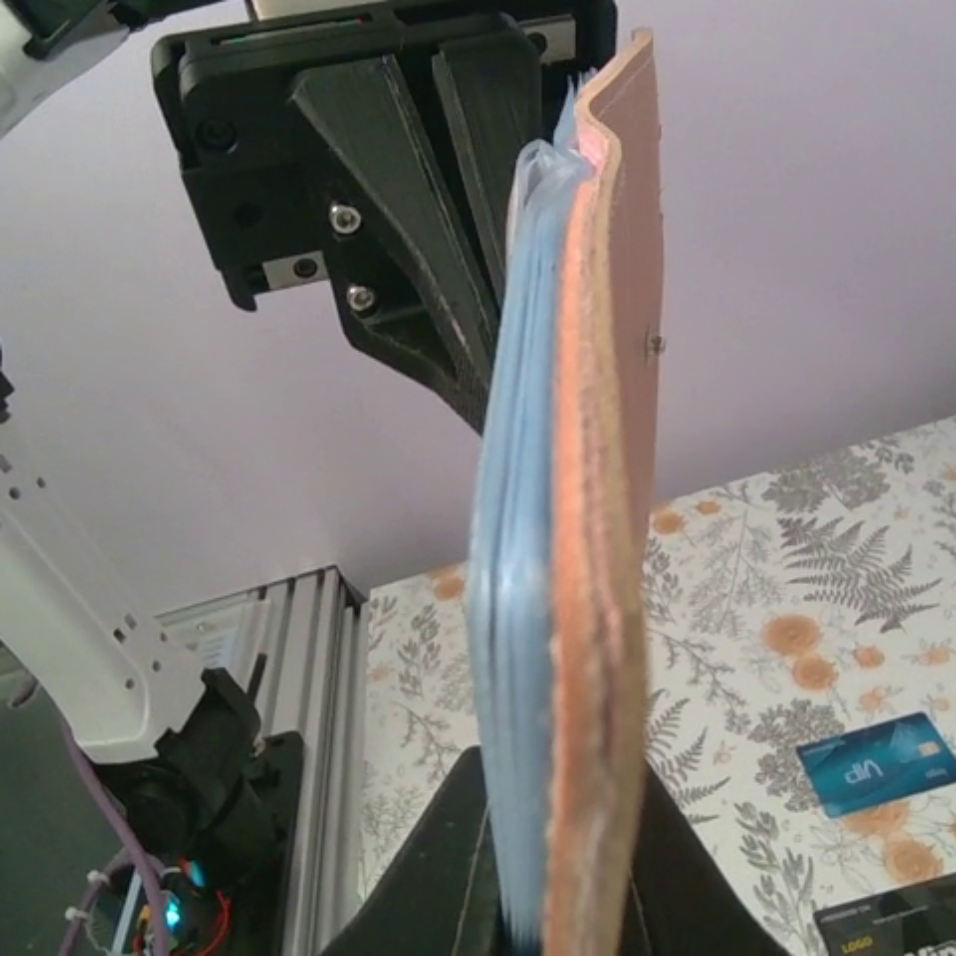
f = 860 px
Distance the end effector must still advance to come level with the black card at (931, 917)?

23.4 centimetres

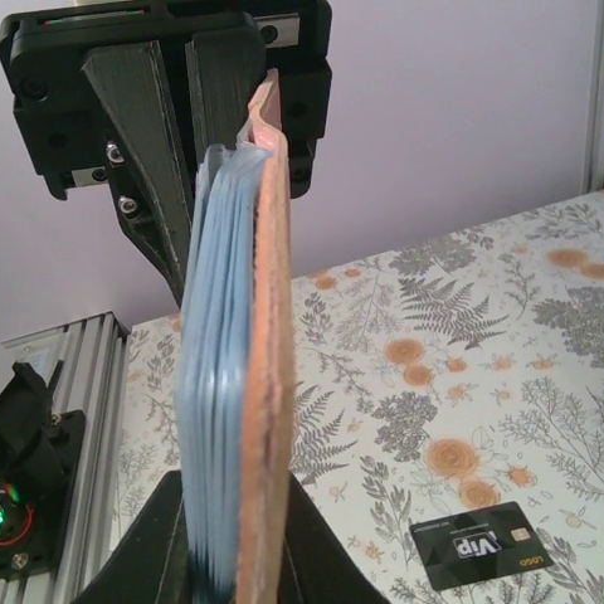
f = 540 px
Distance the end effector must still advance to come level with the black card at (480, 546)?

21.8 centimetres

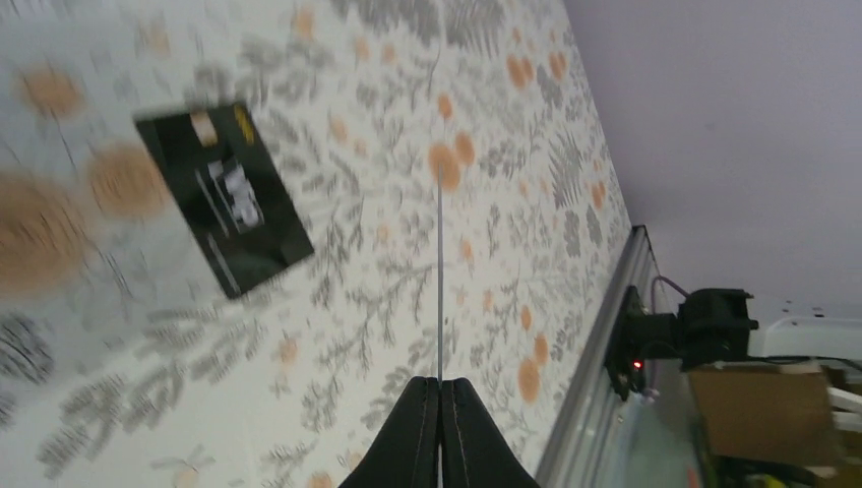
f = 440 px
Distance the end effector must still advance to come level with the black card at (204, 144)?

12.2 centimetres

